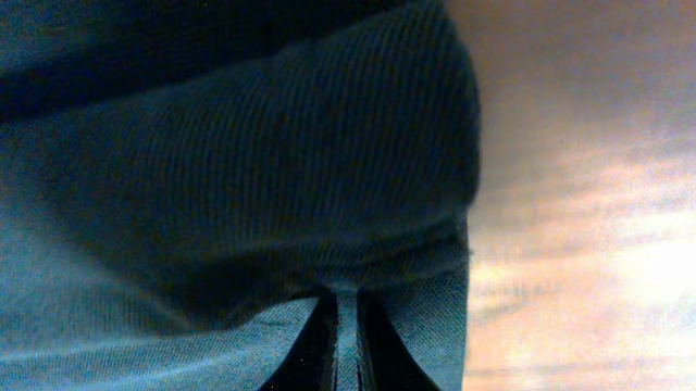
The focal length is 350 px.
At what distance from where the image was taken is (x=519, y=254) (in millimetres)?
88

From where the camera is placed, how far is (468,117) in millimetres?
62

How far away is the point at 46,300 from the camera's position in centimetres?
9.3

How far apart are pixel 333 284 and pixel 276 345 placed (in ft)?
0.113

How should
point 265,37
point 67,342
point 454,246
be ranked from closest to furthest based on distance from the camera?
point 265,37, point 454,246, point 67,342

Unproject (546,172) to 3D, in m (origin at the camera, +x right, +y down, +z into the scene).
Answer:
(0.041, -0.004, 0.072)

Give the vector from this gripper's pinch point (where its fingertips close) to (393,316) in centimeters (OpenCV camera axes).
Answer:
(1.4, 0.0, 0.4)

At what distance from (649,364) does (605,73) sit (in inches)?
5.08

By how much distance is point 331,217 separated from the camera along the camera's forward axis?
75 mm

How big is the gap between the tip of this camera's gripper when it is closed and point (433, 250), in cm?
3.2

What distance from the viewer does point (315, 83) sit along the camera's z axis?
0.199 ft

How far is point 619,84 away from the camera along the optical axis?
0.197ft

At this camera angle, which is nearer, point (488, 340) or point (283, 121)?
point (283, 121)

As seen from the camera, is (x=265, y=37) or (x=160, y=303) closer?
(x=265, y=37)

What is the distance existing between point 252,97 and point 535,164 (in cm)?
5.6

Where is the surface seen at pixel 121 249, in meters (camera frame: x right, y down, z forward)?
(-0.052, 0.013, 0.082)

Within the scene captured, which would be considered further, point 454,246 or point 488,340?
point 488,340

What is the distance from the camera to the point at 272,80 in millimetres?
62

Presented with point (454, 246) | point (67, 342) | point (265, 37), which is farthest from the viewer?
point (67, 342)

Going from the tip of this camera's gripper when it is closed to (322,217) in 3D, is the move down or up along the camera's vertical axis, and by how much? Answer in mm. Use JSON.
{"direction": "up", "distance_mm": 30}

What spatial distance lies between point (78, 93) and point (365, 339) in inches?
2.86

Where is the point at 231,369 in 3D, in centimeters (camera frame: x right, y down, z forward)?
(-3.8, 5.9, 11.6)

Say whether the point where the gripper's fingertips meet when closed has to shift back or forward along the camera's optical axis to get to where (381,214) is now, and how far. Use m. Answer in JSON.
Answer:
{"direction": "back", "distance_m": 0.020}

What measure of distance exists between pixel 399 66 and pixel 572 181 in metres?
0.046

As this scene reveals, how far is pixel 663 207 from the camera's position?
0.259ft

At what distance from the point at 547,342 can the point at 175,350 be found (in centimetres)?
12.0

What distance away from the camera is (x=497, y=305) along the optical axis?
0.102 metres
